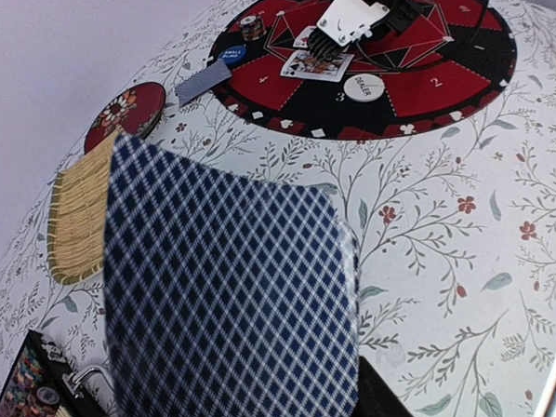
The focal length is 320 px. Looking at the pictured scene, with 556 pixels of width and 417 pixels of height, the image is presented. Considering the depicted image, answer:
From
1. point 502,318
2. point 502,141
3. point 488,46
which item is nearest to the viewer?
point 502,318

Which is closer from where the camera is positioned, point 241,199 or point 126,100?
point 241,199

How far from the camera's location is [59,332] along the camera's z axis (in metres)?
0.30

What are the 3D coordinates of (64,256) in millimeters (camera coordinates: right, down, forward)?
(-258, 58, 321)

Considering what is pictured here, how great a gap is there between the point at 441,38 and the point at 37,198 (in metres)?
0.69

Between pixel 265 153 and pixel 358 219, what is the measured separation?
126 mm

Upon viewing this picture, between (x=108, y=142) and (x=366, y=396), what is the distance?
436mm

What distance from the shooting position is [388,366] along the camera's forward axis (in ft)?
0.67

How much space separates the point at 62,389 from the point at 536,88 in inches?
24.11

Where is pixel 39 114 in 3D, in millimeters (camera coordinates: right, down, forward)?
(-395, -157, 407)

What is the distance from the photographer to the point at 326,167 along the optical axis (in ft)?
1.00

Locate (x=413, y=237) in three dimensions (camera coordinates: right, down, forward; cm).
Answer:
(11.2, 2.4, 24.6)

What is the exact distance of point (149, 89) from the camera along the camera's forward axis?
0.45 meters

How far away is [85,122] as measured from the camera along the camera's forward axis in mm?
488

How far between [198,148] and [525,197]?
35.6cm

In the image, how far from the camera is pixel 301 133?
1.088 feet

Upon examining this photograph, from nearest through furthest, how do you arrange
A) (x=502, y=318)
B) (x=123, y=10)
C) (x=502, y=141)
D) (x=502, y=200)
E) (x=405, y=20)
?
(x=502, y=318)
(x=502, y=200)
(x=502, y=141)
(x=405, y=20)
(x=123, y=10)

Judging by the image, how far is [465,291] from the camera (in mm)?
212

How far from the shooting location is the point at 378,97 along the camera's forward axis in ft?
1.07

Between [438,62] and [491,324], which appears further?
[438,62]

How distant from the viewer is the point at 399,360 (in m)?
0.20

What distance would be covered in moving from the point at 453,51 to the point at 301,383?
0.43 metres

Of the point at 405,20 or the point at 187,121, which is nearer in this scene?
the point at 405,20
